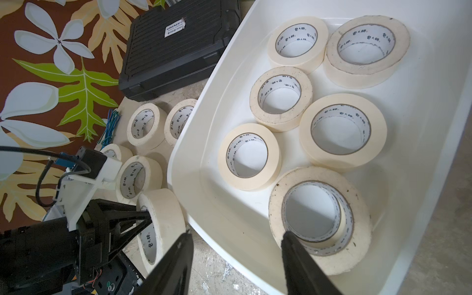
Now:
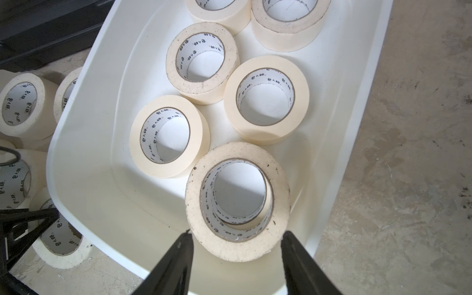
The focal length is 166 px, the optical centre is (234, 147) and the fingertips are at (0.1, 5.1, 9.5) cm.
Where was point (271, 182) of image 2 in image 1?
[351, 206]
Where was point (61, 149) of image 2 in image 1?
[177, 159]
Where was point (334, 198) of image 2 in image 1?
[423, 231]
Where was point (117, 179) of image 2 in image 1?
[203, 185]
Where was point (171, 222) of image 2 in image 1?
[245, 229]
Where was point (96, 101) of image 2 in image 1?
[200, 126]
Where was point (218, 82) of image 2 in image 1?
[294, 115]
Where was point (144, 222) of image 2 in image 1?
[225, 224]
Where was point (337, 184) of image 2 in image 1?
[426, 217]
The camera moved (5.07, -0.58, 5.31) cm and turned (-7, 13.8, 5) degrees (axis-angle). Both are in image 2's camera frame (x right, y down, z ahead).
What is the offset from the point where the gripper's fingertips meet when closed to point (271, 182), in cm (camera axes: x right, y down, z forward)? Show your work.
In image 1: (351, 206)
Lens distortion: small
Corrected for the turn = (351, 206) rotated by (7, -13.8, -5) degrees = (300, 171)
Parallax in x = 300 - 271 = 29 px
Pixels from centre = 300 - 234 = 66 px
Depth = (focal length · move right - pixels from centre · move ahead) / parallax = (166 · 5.07 - 66 · 5.31) / 29 = (841.62 - 350.46) / 29 = 491.16 / 29 = 16.9 cm
Right of the camera ≈ 3.8 cm
Down from the camera ≈ 3.4 cm
From the fingertips = (right, down, depth) - fingertips = (3.8, 3.4, 16.9) - (0.1, 5.1, 9.5) = (3.7, -1.7, 7.4) cm
Between the fingers? no
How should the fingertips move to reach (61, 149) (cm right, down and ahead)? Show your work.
In image 1: (177, 159)
Lens distortion: small
Corrected for the turn = (177, 159) rotated by (7, -13.8, -5) degrees = (128, 146)
Parallax in x = 128 - 61 = 67 px
Pixels from centre = 128 - 234 = -106 px
Depth = (focal length · move right - pixels from centre · move ahead) / parallax = (166 · 5.07 - (-106) · 5.31) / 67 = (841.62 - (-562.86)) / 67 = 1404.48 / 67 = 21.0 cm
Right of the camera = (x - centre x) · depth / focal length = (61 - 234) · 21.0 / 166 = -21.9 cm
Down from the camera = (y - centre y) · depth / focal length = (149 - 147) · 21.0 / 166 = 0.3 cm
From the fingertips = (right, down, depth) - fingertips = (-21.9, 0.3, 21.0) - (0.1, 5.1, 9.5) = (-22.0, -4.8, 11.5) cm
Between the fingers? no
